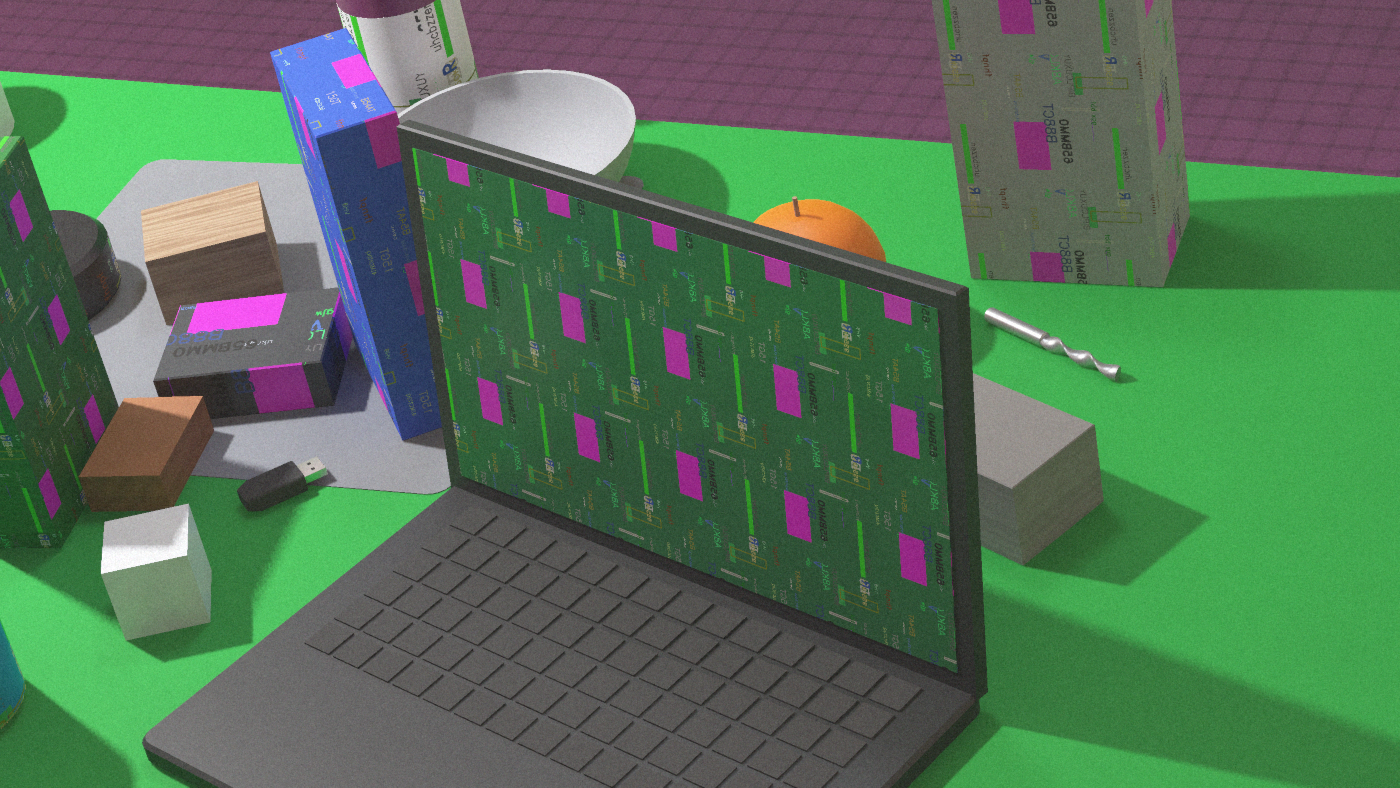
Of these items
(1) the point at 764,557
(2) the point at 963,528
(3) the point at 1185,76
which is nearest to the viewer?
(2) the point at 963,528

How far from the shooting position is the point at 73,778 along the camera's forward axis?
1272 mm

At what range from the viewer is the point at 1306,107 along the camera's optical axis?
3096 millimetres

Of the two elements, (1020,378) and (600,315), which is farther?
(1020,378)

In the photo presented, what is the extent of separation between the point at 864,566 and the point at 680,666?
9.5 centimetres

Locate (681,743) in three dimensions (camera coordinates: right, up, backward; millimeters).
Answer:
(-8, -144, -1203)

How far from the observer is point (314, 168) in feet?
4.585

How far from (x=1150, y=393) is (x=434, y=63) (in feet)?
1.569

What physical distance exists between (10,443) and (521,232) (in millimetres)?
290

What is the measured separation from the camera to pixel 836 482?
119.6cm

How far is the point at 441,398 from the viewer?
1357 millimetres

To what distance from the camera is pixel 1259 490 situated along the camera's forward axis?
1.293m

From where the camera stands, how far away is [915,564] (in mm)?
1186

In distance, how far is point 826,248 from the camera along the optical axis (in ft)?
3.766

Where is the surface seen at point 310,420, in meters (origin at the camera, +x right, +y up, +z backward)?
(-0.196, -0.013, -1.468)

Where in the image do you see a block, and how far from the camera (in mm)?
(211,249), 1546 mm

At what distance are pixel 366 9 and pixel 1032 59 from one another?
409mm

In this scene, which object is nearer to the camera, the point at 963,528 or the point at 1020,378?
the point at 963,528
